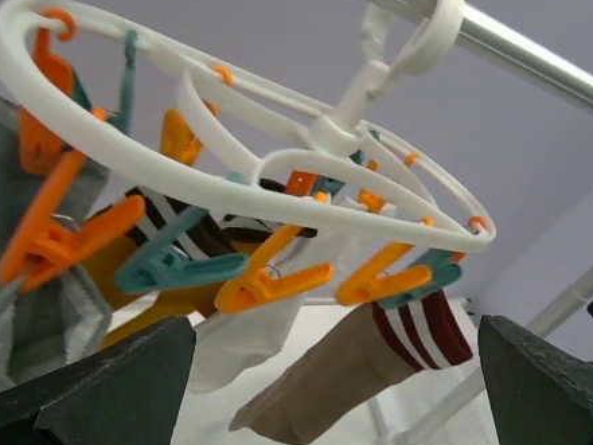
Is it true that the orange clip @ (45,249) is anywhere but the right half of the image? -> yes
Pulled directly away from the camera, would the orange clip @ (45,249) lead the way ahead of the sock @ (375,347)? -> no
If this photo were mirrored left to right, would the orange clip @ (45,249) end up on the left half? -> no
